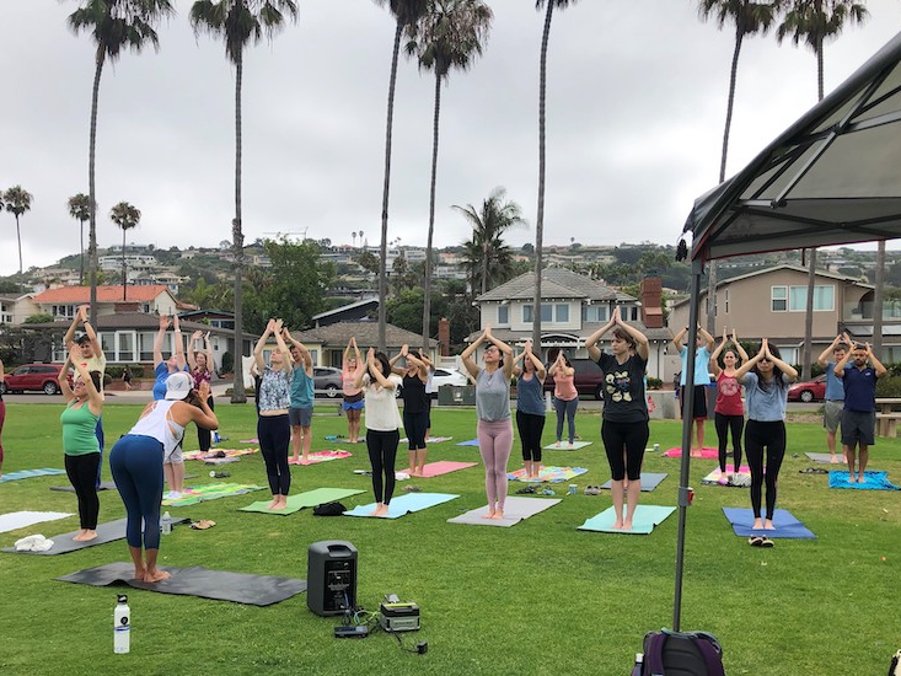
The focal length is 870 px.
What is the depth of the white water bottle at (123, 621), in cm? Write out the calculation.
Edge pixels: (122, 594), (122, 654)
Real size ~ 35.3 cm
Size in the image = 654 - 594 = 60 px
Depth = focal length * real size / size in the image = 870 * 35.3 / 60 = 511.8 cm
